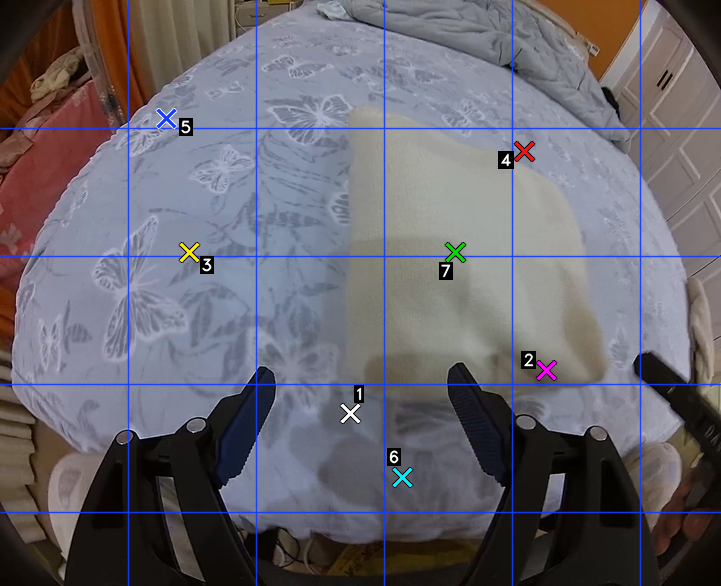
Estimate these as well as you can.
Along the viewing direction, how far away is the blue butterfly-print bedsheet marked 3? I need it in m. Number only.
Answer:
0.209
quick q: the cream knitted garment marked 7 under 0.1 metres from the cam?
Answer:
no
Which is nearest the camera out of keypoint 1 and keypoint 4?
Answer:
keypoint 1
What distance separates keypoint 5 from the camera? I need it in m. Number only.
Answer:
0.276
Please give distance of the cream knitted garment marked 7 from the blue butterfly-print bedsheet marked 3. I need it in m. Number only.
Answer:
0.212
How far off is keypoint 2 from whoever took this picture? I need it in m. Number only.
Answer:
0.162
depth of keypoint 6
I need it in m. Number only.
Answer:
0.172
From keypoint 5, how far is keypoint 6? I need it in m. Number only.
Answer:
0.518
